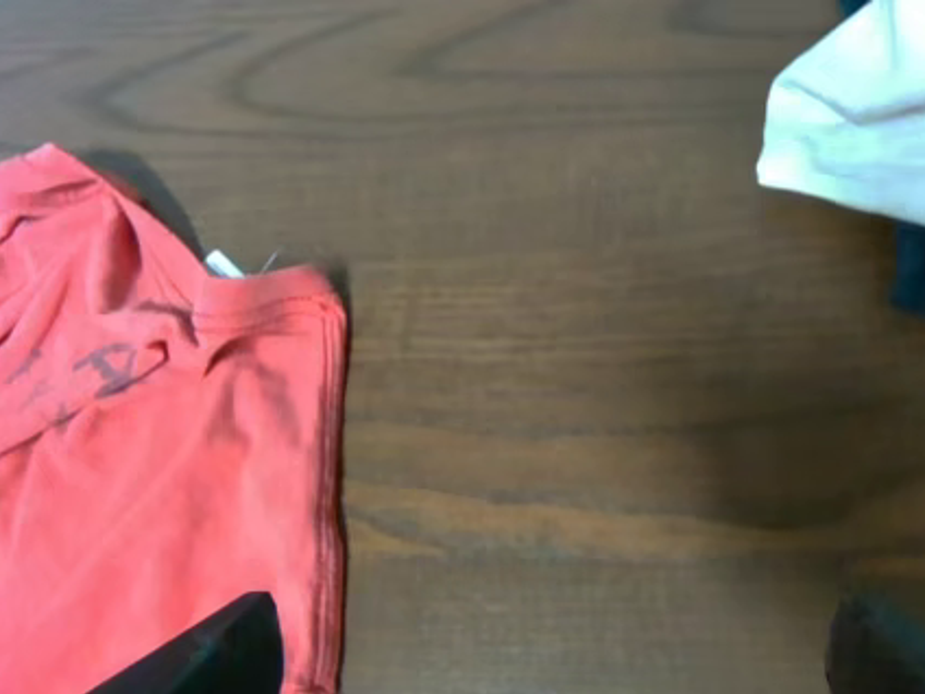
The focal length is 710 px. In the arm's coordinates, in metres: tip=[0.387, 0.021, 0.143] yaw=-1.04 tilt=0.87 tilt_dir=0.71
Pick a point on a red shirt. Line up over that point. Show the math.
Red shirt: at (103, 389)
Where the gripper would land: (647, 685)
Error right in the picture ≈ -0.238 m
Error up in the picture ≈ 0.124 m
Picture right, in the arm's axes = (cos(yaw), sin(yaw)) = (cos(-1.04), sin(-1.04)) = (0.506, -0.862)
Picture up, in the arm's axes = (-sin(yaw), cos(yaw)) = (0.862, 0.506)
Move = error right × picture right + error up × picture up = -0.238 × (0.506, -0.862) + 0.124 × (0.862, 0.506) = (-0.014, 0.268) m
New position = tip + move = (0.387, 0.021) + (-0.014, 0.268) = (0.373, 0.289) m
Length of the move = √((-0.014)² + 0.268²) = 0.268 m
Already lined up (within 0.02 m)? 0.268 ≥ 0.02, so no
